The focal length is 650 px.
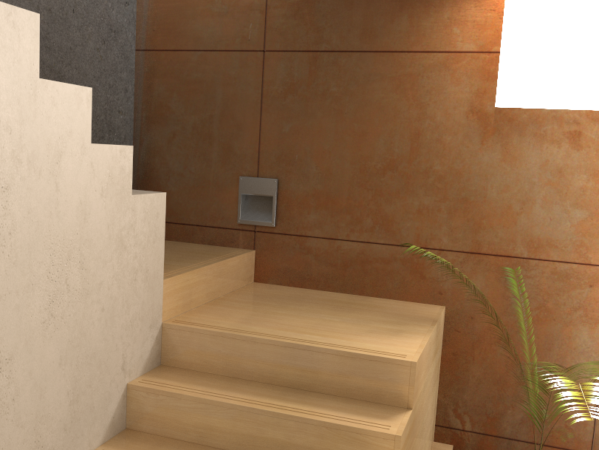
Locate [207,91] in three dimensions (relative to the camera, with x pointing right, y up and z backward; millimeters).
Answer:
(-512, 741, -3636)

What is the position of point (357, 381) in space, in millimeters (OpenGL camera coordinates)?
(219, -588, -2454)

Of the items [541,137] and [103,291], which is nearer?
[103,291]

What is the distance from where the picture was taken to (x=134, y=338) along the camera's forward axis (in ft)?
8.23

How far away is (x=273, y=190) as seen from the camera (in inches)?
139

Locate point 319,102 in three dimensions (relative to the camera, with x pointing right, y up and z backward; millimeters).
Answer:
(104, 641, -3439)

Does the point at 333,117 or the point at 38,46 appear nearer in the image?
the point at 38,46

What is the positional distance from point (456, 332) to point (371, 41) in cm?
153

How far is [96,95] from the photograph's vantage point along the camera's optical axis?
3.45 meters

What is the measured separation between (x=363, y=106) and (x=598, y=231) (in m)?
1.28

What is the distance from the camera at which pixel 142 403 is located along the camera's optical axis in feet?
8.10

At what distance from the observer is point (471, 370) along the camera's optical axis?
10.9 ft

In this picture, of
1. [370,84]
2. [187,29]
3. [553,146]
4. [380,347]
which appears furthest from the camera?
[187,29]

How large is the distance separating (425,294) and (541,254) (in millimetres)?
596

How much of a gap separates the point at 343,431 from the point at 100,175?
3.93ft

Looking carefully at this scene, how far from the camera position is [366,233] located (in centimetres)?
342

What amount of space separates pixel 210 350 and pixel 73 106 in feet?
3.66

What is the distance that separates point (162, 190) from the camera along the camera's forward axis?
3.78m

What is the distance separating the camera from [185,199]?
374cm

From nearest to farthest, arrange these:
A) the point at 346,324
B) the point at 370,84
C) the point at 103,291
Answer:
the point at 103,291 → the point at 346,324 → the point at 370,84

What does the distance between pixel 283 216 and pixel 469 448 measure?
154cm

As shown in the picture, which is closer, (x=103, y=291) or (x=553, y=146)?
(x=103, y=291)

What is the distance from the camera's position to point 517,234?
10.4 ft
